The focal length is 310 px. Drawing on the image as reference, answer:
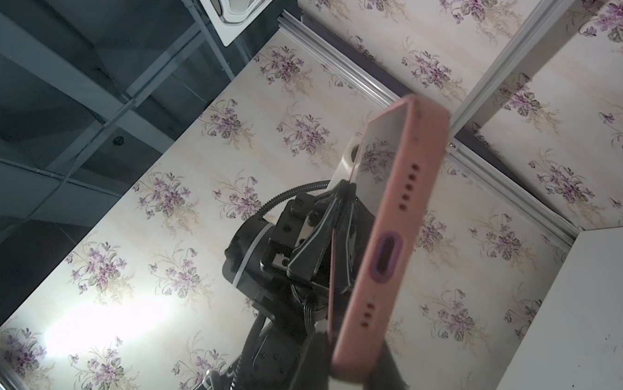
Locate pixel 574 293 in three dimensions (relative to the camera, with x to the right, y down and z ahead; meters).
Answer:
(0.529, 0.183, 0.590)

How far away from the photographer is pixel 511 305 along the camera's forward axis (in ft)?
2.39

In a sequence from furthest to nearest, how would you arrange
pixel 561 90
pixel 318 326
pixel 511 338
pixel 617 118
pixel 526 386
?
pixel 511 338 > pixel 526 386 > pixel 561 90 > pixel 617 118 > pixel 318 326

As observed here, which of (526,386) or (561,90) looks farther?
(526,386)

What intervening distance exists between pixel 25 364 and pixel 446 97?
1.12 meters

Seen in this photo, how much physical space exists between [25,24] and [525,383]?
9.938 ft

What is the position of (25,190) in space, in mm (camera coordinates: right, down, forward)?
(-1887, -47, 2330)

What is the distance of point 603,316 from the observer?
498 millimetres

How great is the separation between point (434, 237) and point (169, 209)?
670 mm

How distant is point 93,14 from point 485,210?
2.90m

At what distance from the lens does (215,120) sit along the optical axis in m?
0.87

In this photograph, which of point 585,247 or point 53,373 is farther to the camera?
point 53,373

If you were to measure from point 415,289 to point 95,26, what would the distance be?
2890 millimetres

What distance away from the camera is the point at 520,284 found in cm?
73.3

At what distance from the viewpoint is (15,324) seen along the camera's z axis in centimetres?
81.0

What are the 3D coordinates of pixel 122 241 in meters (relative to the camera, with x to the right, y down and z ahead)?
(-0.450, 0.101, 0.826)

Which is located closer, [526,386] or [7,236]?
[526,386]

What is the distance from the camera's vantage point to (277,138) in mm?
850

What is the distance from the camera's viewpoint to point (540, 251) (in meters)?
0.74

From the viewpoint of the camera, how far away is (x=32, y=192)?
93.72 inches

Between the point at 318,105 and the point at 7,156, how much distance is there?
7.845 feet

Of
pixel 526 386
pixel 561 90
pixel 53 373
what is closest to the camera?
pixel 561 90

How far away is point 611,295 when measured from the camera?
19.95 inches
